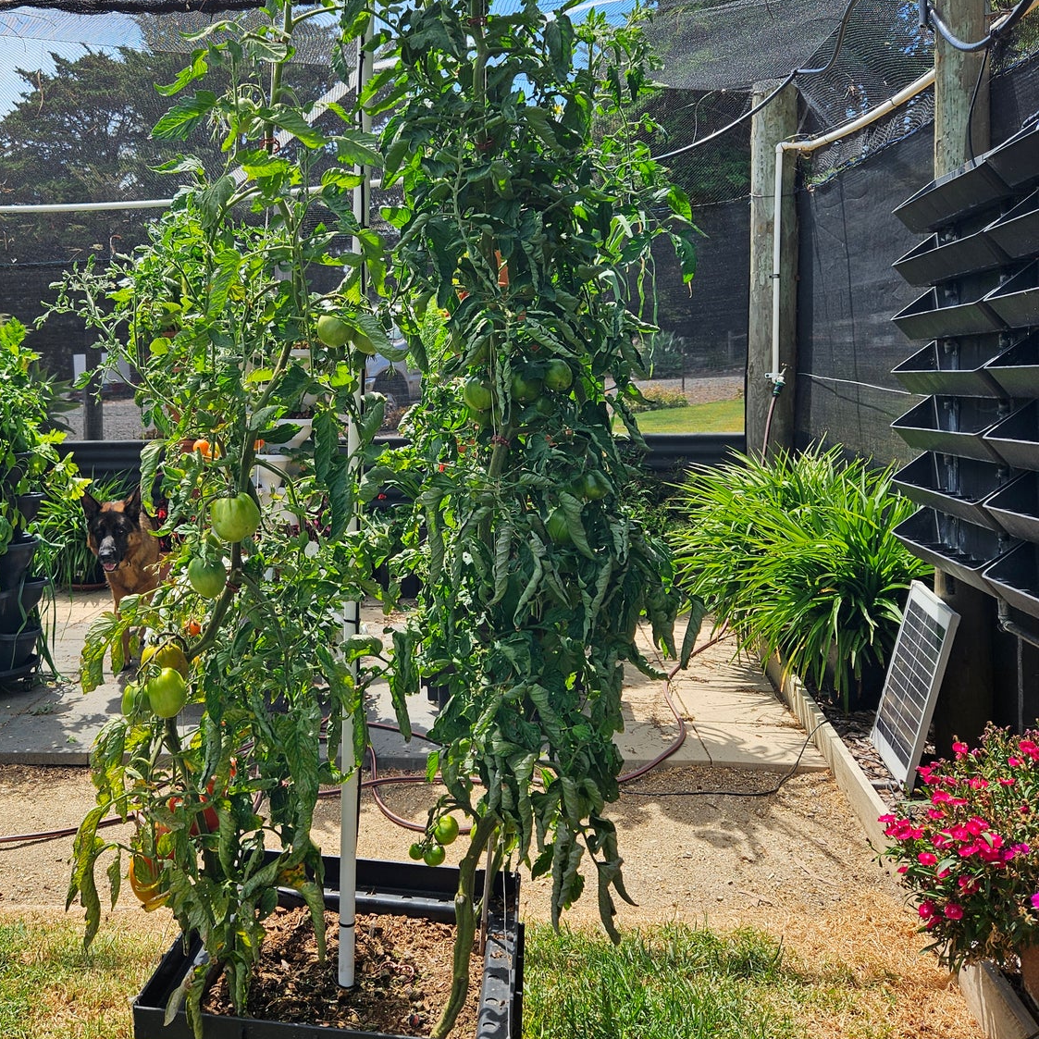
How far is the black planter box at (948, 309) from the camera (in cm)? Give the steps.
Edges: (893, 322), (1003, 275)
True span ≈ 24.4 cm
Span in pixels = √((1003 - 893)² + (322 - 275)²) = 120 px
Focal length ≈ 1140 px
Depth = focal length · true span / span in pixels = 1140 · 24.4 / 120 = 231.8 cm
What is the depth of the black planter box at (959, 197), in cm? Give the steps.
Edges: (899, 219), (998, 174)
True span ≈ 21.3 cm
Span in pixels = √((998 - 899)² + (219 - 174)²) = 109 px
Depth = focal length · true span / span in pixels = 1140 · 21.3 / 109 = 222.8 cm
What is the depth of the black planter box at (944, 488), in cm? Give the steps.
Edges: (894, 483), (1010, 470)
True span ≈ 24.3 cm
Span in pixels = √((1010 - 894)² + (483 - 470)²) = 117 px
Depth = focal length · true span / span in pixels = 1140 · 24.3 / 117 = 236.8 cm
